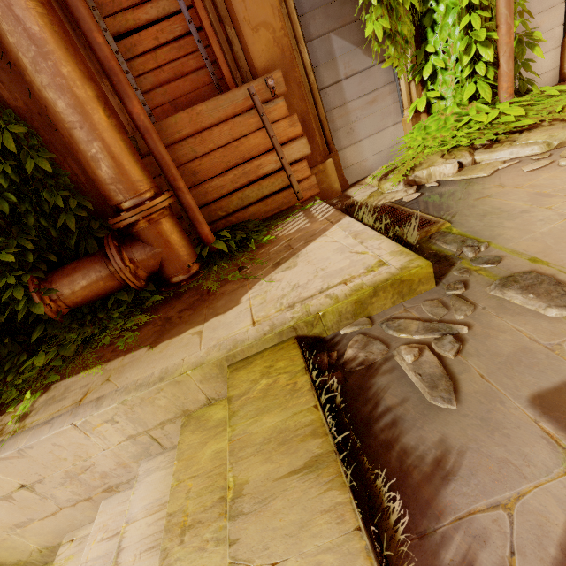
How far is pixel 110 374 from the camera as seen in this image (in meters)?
2.18

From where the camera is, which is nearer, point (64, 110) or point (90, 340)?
point (64, 110)

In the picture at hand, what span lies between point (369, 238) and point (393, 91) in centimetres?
316

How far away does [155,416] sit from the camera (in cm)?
194

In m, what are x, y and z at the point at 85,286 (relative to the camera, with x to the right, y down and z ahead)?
(-2.12, 0.04, 3.03)

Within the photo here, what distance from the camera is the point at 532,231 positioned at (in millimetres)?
1982

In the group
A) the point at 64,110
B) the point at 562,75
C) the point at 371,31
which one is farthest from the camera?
the point at 562,75

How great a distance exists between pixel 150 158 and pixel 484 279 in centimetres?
366

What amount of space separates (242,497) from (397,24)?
4.83 meters

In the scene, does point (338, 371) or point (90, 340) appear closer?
point (338, 371)

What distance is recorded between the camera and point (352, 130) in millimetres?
4242

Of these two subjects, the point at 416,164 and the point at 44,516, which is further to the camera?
the point at 416,164

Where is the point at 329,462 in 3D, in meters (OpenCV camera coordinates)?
(0.18, 0.71, 1.12)

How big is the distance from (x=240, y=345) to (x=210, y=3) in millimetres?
3867

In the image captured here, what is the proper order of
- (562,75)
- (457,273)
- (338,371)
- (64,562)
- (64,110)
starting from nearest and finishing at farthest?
(338,371) < (457,273) < (64,562) < (64,110) < (562,75)

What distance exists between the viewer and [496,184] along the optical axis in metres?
2.77

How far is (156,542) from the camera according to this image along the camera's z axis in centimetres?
158

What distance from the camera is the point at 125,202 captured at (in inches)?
111

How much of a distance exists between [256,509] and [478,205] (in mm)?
2855

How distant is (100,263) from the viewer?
3020mm

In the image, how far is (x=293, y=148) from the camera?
151 inches

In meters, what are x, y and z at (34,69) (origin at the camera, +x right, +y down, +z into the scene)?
(-2.01, -1.73, 2.29)

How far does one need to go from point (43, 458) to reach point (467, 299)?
116 inches
